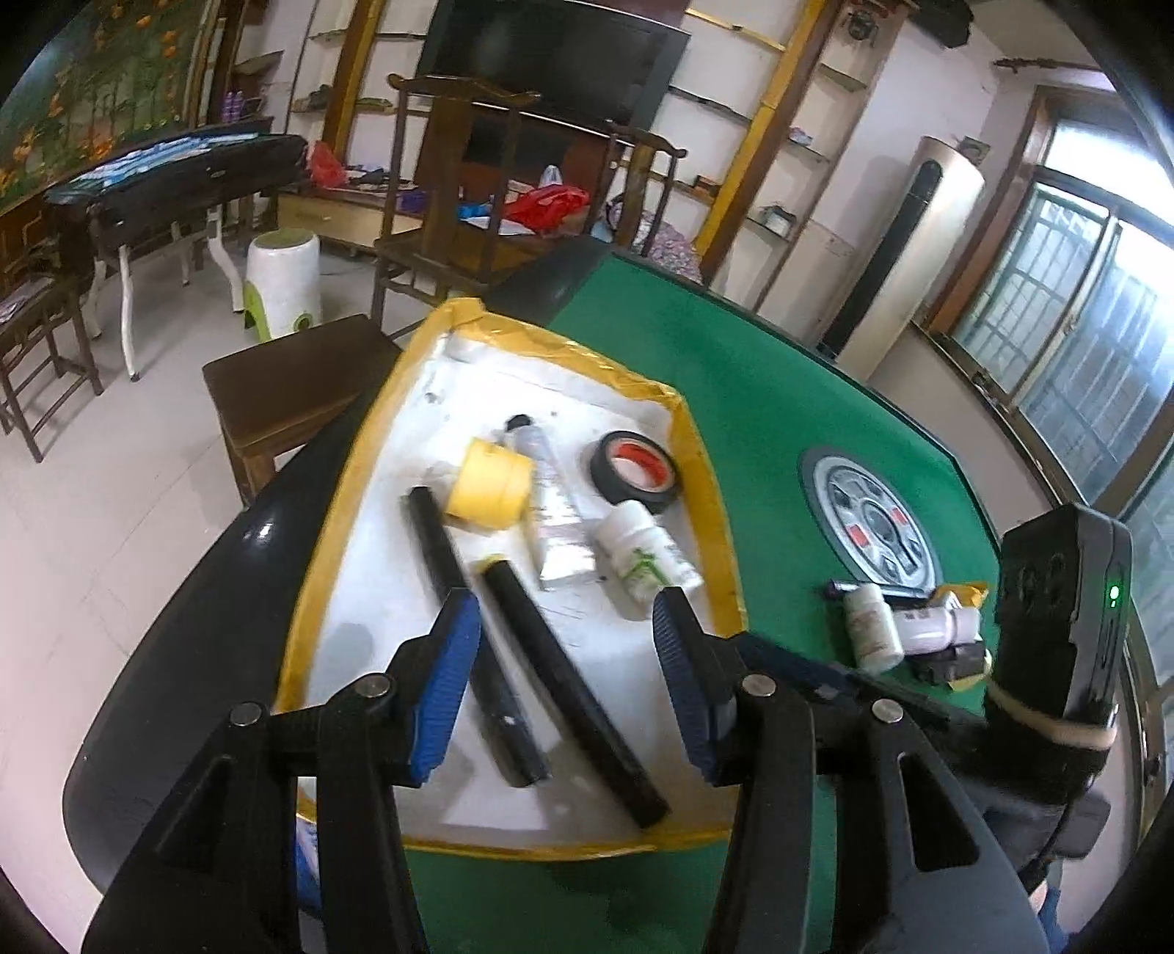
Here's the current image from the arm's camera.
Q1. Gust hitting the round grey dial on its centre-facing side: would it move left or right in the photo?
A1. right

Q2. Suppose a coordinate system puts the round grey dial at a higher x than the black tape roll seen at column 635, row 470. Toward which image side, left or right, does x increase?
A2. right

